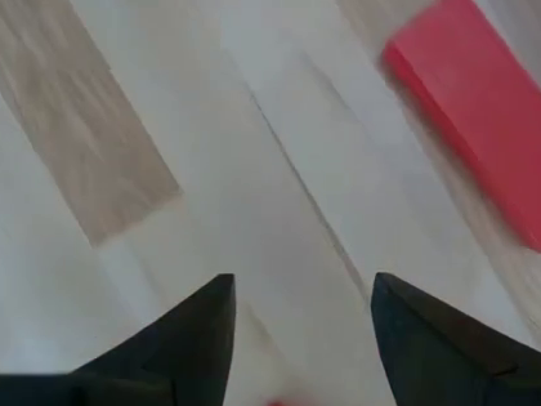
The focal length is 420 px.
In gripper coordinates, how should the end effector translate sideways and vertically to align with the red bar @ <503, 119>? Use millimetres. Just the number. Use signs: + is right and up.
[68, 40]
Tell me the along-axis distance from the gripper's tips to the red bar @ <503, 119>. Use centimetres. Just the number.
4.5
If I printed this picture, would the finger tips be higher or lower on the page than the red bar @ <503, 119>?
lower
